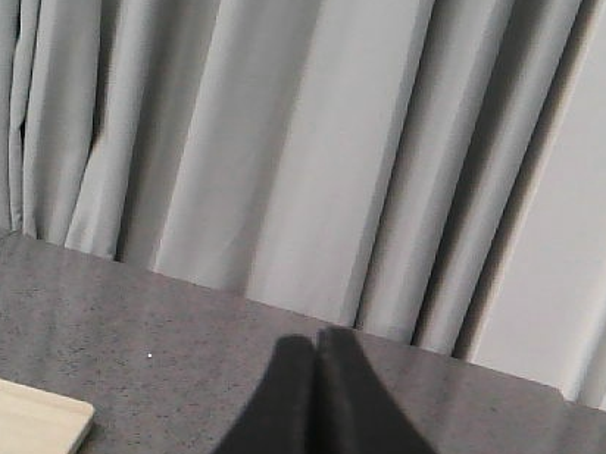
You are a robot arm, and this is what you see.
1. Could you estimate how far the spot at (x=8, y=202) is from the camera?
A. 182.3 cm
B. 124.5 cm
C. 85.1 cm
C
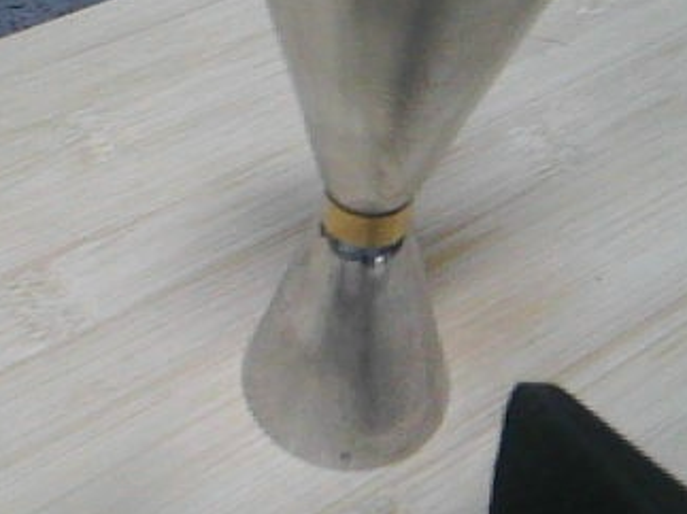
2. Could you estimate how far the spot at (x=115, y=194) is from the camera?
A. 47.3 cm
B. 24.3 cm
B
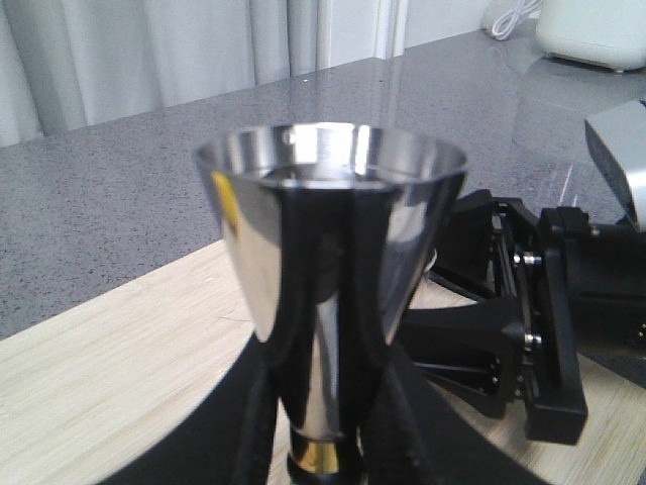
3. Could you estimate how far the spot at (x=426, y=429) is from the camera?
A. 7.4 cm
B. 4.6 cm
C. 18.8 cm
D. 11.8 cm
A
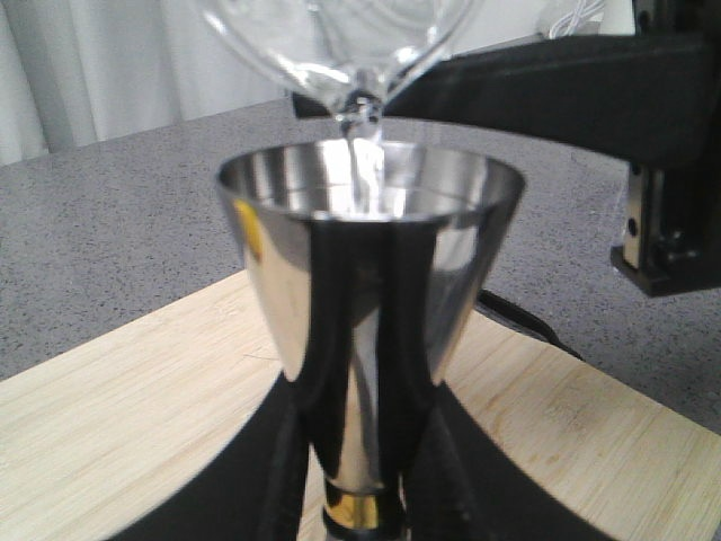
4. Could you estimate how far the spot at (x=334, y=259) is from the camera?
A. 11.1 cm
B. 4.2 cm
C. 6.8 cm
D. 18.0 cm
C
